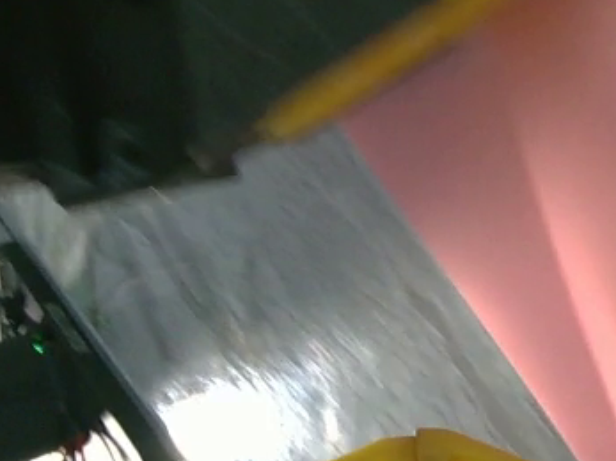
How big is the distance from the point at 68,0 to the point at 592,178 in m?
0.081

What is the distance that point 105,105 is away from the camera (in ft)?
0.304

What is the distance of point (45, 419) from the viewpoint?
349mm

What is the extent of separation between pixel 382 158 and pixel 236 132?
73 mm

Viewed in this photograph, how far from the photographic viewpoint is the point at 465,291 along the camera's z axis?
0.139 m

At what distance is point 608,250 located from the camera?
0.360 ft

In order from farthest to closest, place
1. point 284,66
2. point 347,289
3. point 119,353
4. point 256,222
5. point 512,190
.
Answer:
point 119,353, point 256,222, point 347,289, point 512,190, point 284,66

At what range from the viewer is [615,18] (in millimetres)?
100

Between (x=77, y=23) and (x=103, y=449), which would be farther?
(x=103, y=449)

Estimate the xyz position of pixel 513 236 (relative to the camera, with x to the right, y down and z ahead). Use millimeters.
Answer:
(38, 1, 126)

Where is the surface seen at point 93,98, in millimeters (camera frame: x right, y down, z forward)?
(-27, -17, 92)

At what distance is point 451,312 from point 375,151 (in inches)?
1.55

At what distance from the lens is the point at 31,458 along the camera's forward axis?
0.354 m

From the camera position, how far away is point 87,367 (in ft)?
1.129

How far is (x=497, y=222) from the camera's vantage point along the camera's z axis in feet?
0.420

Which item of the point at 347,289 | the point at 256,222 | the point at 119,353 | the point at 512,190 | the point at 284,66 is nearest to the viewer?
the point at 284,66

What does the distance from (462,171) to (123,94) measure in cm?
6.8

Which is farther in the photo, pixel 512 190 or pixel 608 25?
pixel 512 190

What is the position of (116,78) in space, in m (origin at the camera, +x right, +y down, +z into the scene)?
(-0.024, -0.019, 0.092)

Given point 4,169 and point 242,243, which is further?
point 242,243

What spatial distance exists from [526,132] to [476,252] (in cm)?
2.8

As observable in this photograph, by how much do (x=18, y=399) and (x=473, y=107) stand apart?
289 mm

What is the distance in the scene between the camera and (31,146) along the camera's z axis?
9.1 centimetres
